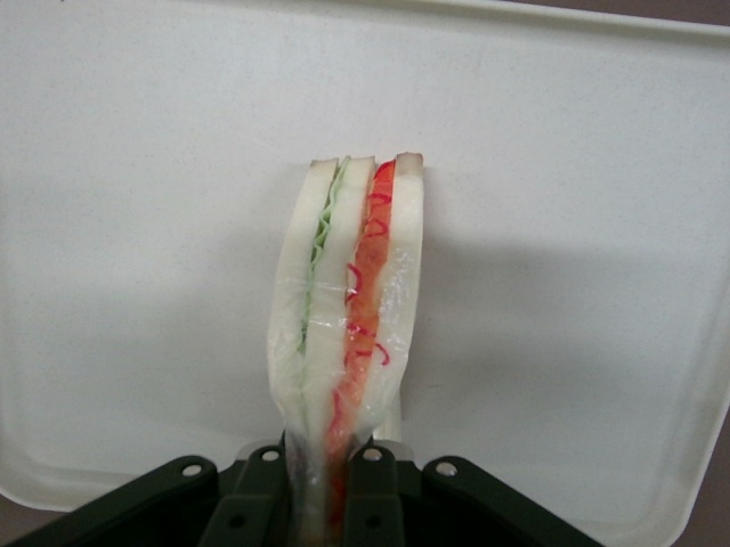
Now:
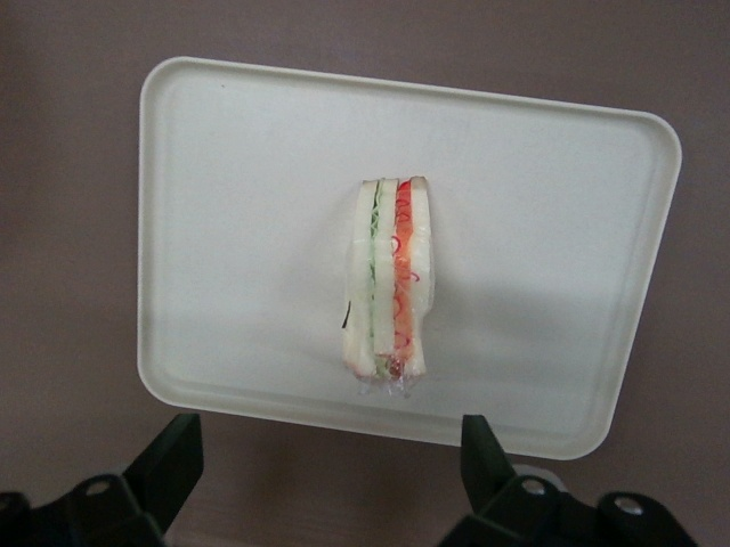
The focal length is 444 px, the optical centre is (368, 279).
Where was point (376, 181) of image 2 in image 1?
[335, 162]
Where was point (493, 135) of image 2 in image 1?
[519, 79]
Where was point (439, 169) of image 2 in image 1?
[432, 138]
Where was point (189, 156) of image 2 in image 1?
[21, 124]
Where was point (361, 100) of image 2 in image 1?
[299, 24]
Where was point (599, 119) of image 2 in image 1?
[696, 47]
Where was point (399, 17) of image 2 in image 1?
out of view
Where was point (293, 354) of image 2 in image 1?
[217, 427]
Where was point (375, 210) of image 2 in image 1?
[327, 212]
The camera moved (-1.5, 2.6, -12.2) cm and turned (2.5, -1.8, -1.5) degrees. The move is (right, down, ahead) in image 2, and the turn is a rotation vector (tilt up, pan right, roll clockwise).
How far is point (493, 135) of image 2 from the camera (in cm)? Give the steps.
Same point in image 1: (519, 79)
Lens distortion: small
With the camera's turn undone = (519, 79) rotated by (-2.5, 1.8, 1.5) degrees = (537, 104)
Parallax in x = 537 − 493 = 44 px
Pixels from centre = 537 − 368 = 169 px
Depth = (focal length × move right − pixels from centre × move ahead) / parallax = (444 × (-1.5) − 169 × (-12.2)) / 44 = (-666 − (-2061.8)) / 44 = 1395.8 / 44 = 31.7 cm
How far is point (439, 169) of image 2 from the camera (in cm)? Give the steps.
Same point in image 1: (432, 138)
Lens distortion: small
With the camera's turn undone = (432, 138) rotated by (-2.5, 1.8, 1.5) degrees = (449, 160)
Parallax in x = 449 − 439 = 10 px
Pixels from centre = 449 − 368 = 81 px
Depth = (focal length × move right − pixels from centre × move ahead) / parallax = (444 × (-1.5) − 81 × (-12.2)) / 10 = (-666 − (-988.2)) / 10 = 322.2 / 10 = 32.2 cm
